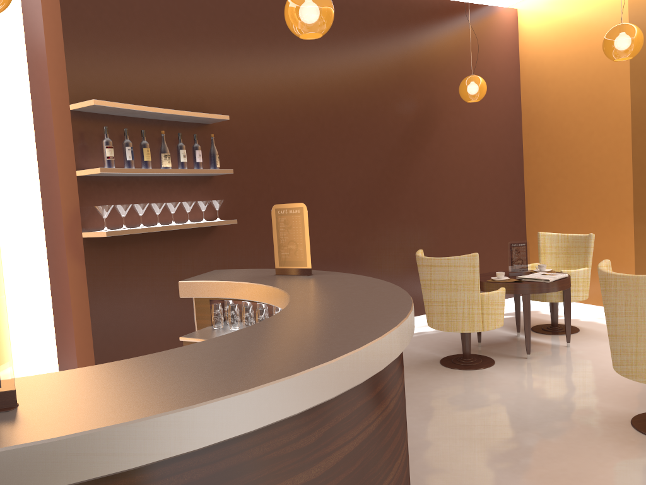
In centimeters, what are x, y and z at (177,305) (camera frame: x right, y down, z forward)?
(-118, 51, 455)

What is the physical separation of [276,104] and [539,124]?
3.56m

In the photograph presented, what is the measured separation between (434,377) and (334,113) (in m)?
2.86

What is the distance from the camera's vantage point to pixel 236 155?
504cm

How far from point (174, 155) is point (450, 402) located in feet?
9.43

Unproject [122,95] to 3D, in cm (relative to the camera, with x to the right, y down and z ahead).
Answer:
(-149, -109, 415)

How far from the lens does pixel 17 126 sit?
4272 mm

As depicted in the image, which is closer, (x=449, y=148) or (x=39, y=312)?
(x=39, y=312)

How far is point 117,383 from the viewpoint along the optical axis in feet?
4.54

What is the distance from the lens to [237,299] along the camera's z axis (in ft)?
10.3

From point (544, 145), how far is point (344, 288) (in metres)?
5.29

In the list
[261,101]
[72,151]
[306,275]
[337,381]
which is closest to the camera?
[337,381]

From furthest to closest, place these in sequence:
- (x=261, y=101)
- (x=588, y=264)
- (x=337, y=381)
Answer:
(x=588, y=264) → (x=261, y=101) → (x=337, y=381)

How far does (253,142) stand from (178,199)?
3.27ft

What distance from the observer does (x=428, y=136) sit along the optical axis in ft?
21.6

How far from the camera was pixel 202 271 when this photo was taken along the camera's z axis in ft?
15.6

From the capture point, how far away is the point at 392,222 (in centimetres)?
633

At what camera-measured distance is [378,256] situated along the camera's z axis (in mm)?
6234

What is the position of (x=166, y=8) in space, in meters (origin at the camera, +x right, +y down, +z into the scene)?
(-1.26, -1.87, 4.48)

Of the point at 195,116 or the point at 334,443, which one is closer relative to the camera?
the point at 334,443

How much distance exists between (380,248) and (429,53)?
237 centimetres

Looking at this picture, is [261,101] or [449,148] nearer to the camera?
[261,101]

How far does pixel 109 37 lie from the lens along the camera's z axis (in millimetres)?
4065
